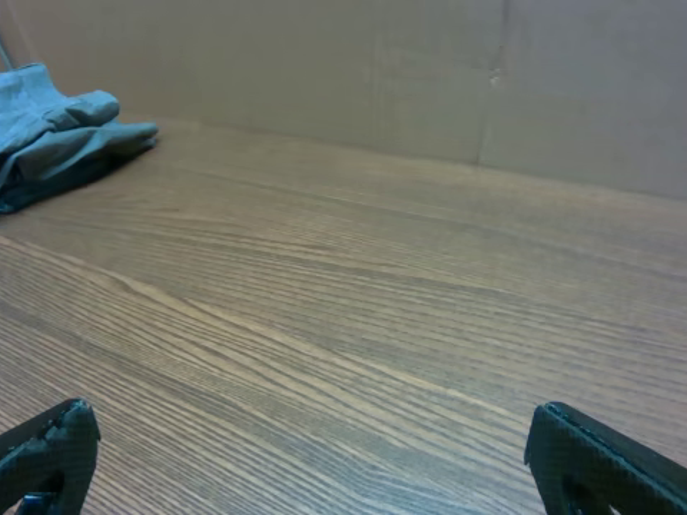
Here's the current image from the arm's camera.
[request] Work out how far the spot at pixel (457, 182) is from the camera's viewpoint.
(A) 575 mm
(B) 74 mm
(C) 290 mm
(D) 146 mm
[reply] (A) 575 mm
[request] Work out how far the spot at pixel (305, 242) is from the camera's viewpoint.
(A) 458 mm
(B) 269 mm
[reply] (A) 458 mm
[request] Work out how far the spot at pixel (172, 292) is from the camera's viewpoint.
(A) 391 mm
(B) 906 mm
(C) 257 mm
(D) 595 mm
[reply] (A) 391 mm
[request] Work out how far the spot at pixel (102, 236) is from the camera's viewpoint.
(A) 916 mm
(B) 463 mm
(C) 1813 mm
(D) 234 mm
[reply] (B) 463 mm
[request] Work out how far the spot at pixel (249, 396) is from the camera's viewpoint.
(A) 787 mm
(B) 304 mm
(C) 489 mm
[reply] (B) 304 mm
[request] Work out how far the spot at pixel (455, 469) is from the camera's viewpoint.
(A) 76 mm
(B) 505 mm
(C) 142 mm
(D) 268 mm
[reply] (D) 268 mm
